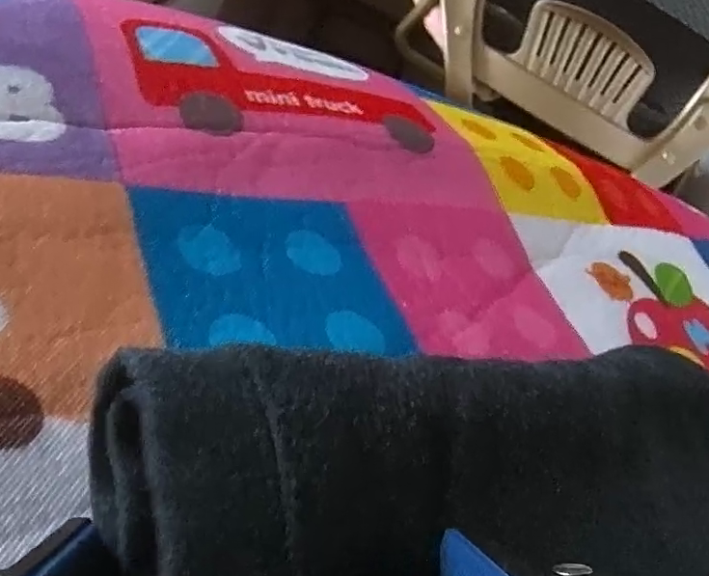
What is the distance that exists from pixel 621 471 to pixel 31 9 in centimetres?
29.1

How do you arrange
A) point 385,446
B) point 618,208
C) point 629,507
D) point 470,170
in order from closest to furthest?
point 385,446, point 629,507, point 470,170, point 618,208

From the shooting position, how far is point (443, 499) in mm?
155

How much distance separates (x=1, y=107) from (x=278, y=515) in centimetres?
18.0

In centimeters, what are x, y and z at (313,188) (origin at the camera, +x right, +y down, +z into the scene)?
(-1.5, -3.9, 28.2)

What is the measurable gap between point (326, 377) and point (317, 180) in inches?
5.66

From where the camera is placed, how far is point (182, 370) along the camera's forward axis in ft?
0.48

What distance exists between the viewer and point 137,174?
0.24 metres

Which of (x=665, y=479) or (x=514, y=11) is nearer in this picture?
(x=665, y=479)

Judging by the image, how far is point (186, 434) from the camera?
137 millimetres

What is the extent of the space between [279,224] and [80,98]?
89 millimetres

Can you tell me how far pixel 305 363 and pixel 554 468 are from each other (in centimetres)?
7.0

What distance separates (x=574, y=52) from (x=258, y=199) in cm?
81.1

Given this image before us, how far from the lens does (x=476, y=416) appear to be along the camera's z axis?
0.17 meters

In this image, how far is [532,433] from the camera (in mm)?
175

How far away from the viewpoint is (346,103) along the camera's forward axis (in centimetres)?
33.7

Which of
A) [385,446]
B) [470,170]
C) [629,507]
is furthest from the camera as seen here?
[470,170]

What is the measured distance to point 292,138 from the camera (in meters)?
0.30

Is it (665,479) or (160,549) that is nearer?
(160,549)

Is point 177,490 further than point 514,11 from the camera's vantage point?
No

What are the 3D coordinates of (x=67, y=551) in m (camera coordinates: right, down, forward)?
(-0.048, 0.044, 0.110)

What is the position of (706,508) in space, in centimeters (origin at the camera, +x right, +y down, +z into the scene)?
(10.9, 6.3, 19.4)

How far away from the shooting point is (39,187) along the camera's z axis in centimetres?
21.1
